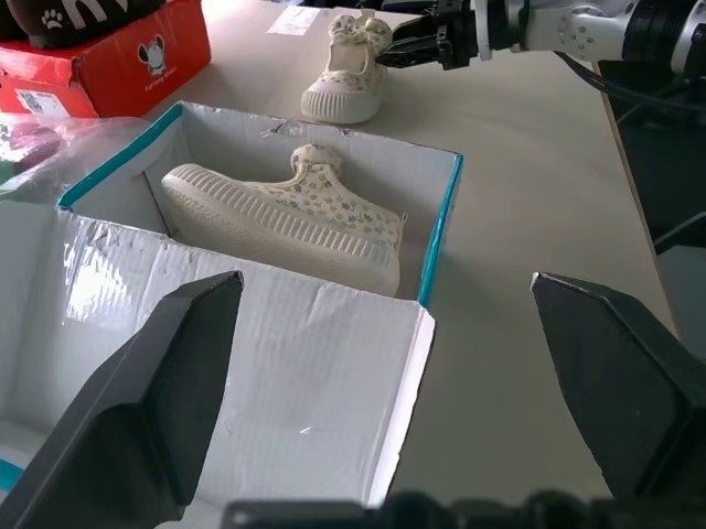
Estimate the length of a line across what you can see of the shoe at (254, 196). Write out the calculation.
Physical span ~ 15.1 cm
Edges: (169, 174), (401, 234)
Span in pixels = sqrt((401 - 169)**2 + (234 - 174)**2) = 240 px
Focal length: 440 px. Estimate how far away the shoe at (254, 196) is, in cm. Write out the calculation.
Depth = focal length * physical span / span in pixels = 440 * 15.1 / 240 = 27.7 cm
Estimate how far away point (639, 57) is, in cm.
35.0
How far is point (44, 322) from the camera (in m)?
0.229
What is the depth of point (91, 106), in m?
0.401
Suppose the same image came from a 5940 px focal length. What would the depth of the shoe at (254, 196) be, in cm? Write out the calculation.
Depth = focal length * physical span / span in pixels = 5940 * 15.1 / 240 = 373.7 cm
